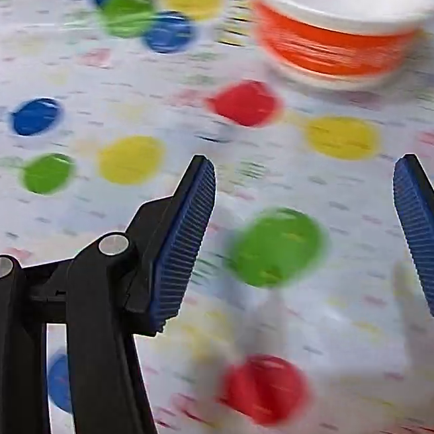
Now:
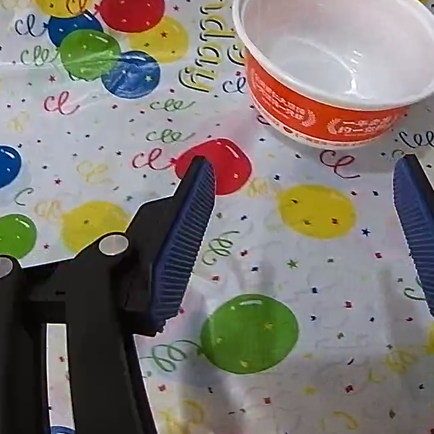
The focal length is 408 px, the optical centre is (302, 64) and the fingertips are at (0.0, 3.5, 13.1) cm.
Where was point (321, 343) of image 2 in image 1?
[346, 256]
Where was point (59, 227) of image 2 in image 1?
[96, 161]
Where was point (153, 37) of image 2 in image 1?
out of view
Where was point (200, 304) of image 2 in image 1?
[228, 221]
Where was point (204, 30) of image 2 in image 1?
out of view
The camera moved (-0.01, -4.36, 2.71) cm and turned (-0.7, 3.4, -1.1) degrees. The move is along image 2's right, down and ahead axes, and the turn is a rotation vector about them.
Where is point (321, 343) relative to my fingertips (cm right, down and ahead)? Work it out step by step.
Match in image 1: (346, 256)
Lens distortion: too large to triangulate
Estimated depth ~ 17.3 cm
Right of the camera ~ 1.0 cm
Down from the camera ~ 14.3 cm
Offset = (right, down, depth) - fingertips = (1.0, 14.3, 17.3) - (0.0, 3.5, 13.1) = (1.0, 10.8, 4.2) cm
Between the fingers? no
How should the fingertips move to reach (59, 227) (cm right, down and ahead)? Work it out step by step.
Match in image 1: (96, 161)
Lens distortion: too large to triangulate
Estimated depth ~ 21.0 cm
Right of the camera ~ -15.4 cm
Down from the camera ~ 10.3 cm
Offset = (right, down, depth) - fingertips = (-15.4, 10.3, 21.0) - (0.0, 3.5, 13.1) = (-15.4, 6.8, 7.9) cm
Between the fingers? no
